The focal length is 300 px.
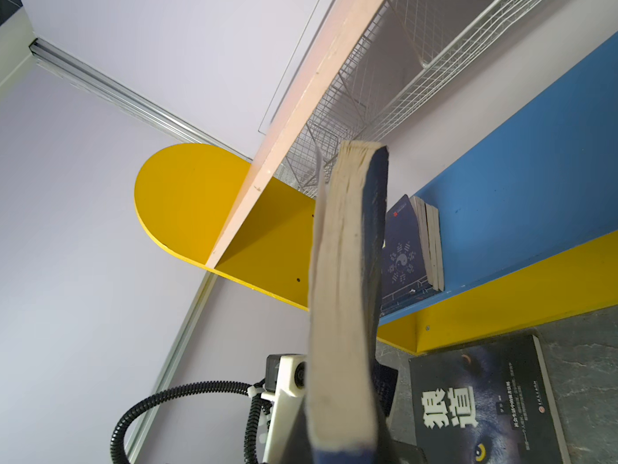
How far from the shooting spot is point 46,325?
0.67m

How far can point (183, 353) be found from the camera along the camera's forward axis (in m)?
0.74

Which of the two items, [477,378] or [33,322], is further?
[33,322]

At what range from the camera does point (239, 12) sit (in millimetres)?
496

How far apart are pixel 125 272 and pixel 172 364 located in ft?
0.75

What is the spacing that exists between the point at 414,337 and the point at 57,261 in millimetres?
774

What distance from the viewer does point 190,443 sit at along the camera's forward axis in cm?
70.0

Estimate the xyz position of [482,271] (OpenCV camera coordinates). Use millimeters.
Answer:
(200, 42, 323)

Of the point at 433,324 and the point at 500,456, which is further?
the point at 433,324

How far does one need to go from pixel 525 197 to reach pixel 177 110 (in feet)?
2.65

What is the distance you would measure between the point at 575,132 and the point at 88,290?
0.90 meters

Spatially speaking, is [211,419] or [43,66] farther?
[43,66]

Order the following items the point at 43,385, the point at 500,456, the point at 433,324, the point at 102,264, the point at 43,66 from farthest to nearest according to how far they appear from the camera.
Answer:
the point at 43,66, the point at 102,264, the point at 43,385, the point at 433,324, the point at 500,456

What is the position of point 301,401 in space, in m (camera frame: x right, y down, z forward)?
(-0.004, 0.135, 0.256)

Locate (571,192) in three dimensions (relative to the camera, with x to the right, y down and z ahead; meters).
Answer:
(0.256, -0.036, 0.264)

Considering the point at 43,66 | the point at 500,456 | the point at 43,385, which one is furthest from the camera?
the point at 43,66

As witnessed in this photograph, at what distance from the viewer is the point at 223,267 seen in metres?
0.44

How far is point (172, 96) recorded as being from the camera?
759mm

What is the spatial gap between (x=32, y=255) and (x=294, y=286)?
60.5 centimetres

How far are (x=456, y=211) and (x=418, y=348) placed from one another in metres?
0.27

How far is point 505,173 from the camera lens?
0.35m

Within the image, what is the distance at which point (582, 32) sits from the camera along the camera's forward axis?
13.91 inches

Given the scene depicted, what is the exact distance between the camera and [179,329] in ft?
2.41
